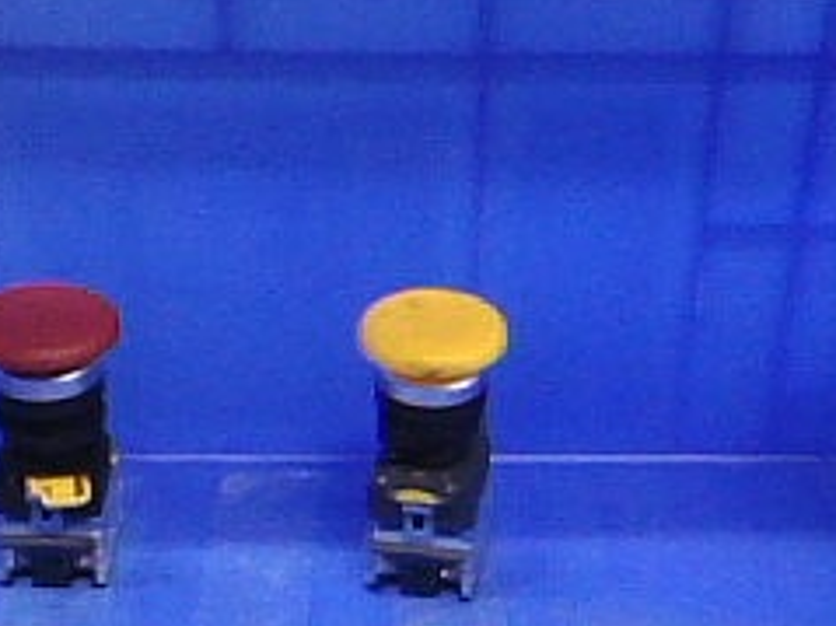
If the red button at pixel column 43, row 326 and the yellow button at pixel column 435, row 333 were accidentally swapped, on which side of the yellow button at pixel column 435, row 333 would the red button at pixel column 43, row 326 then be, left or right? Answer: Right
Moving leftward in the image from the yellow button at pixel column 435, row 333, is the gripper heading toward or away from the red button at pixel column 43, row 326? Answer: Toward
